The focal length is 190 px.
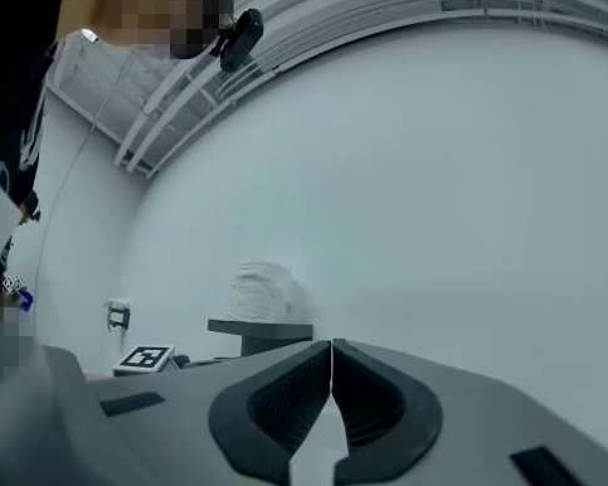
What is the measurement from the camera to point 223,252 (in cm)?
53.4

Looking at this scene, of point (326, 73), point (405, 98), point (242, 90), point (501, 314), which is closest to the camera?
point (501, 314)

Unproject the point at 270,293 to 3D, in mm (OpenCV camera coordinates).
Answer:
(-53, 78, 289)

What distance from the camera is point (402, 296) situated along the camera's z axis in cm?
25.3

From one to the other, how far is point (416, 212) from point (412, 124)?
0.262 meters

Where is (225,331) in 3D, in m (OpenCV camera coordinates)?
(-0.127, 0.140, 0.282)

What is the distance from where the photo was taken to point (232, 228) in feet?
1.834

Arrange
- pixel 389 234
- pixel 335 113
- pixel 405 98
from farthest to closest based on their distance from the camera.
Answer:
pixel 335 113 > pixel 405 98 > pixel 389 234

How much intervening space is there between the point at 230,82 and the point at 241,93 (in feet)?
0.693

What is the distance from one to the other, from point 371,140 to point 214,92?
155.5 centimetres

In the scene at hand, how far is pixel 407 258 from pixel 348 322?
0.139 meters

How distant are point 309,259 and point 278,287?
0.310 ft

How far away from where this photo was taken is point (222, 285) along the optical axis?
1.578ft

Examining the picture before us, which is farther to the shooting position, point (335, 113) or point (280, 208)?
point (335, 113)

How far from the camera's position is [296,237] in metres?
0.409

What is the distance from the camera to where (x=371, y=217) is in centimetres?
33.3

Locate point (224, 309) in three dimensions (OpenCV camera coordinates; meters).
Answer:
(-0.195, 0.159, 0.441)

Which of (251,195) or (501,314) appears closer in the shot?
(501,314)

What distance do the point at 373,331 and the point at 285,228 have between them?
28.6 centimetres

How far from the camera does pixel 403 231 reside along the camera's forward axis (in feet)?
0.955

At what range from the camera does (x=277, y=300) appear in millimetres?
294

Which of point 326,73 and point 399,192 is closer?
point 399,192

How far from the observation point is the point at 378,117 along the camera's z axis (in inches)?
17.34
